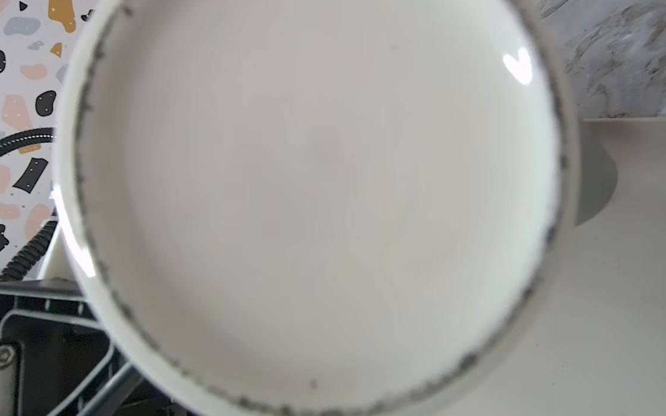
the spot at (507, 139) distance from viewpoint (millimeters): 55
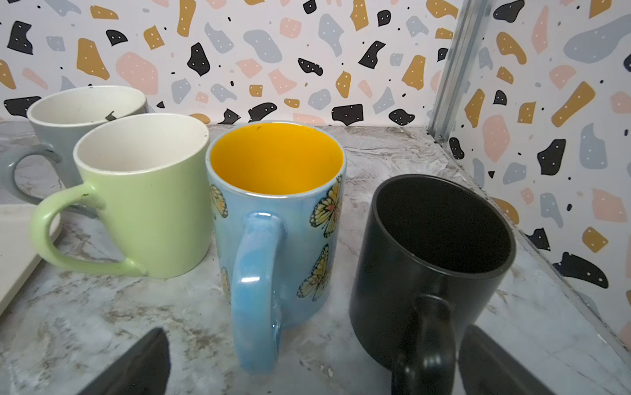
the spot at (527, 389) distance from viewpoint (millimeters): 72
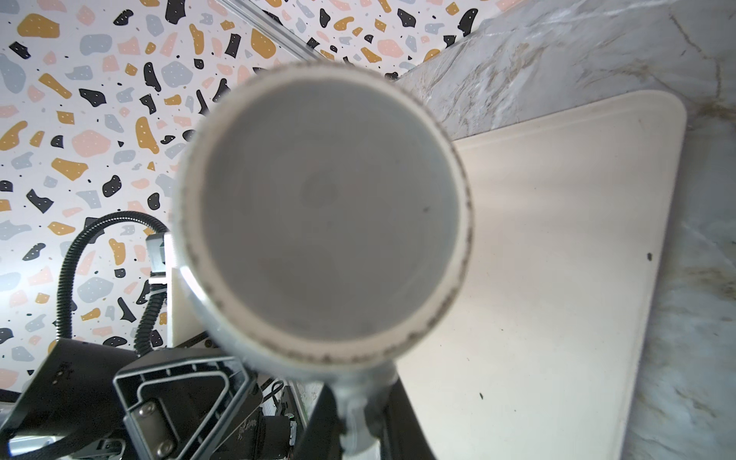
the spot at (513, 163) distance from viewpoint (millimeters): 293
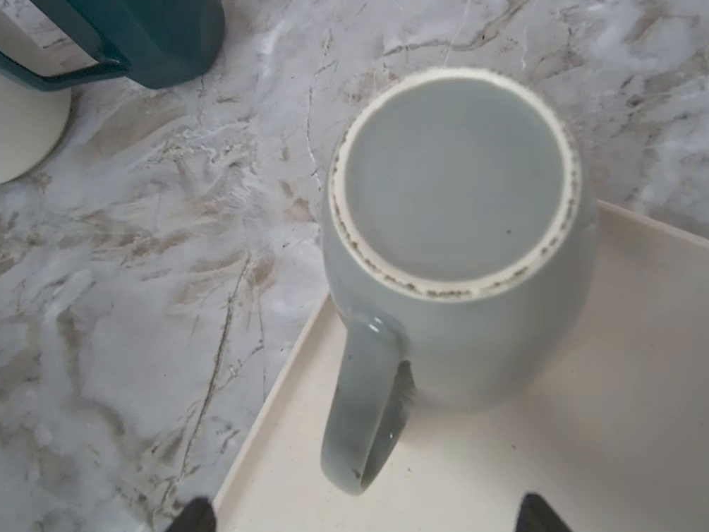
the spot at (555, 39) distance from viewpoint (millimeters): 220
